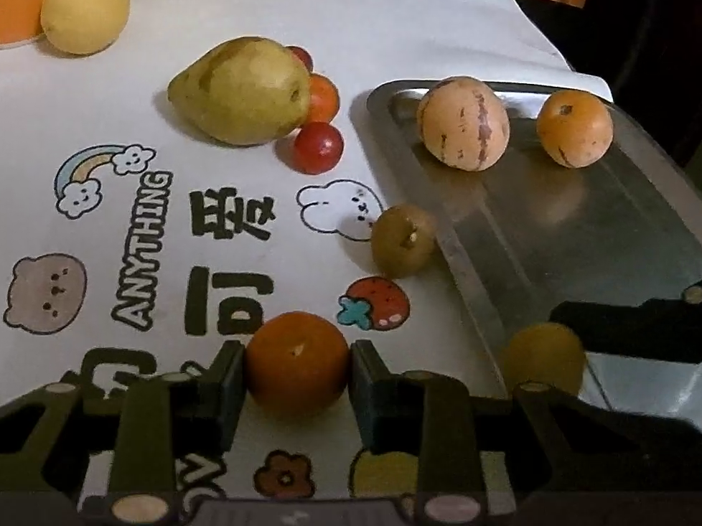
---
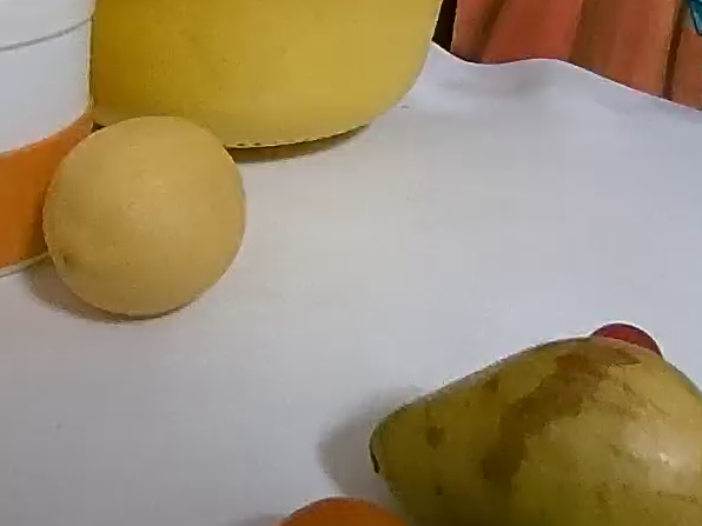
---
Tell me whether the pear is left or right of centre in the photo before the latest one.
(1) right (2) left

2

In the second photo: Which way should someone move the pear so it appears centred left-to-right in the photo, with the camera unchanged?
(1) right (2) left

2

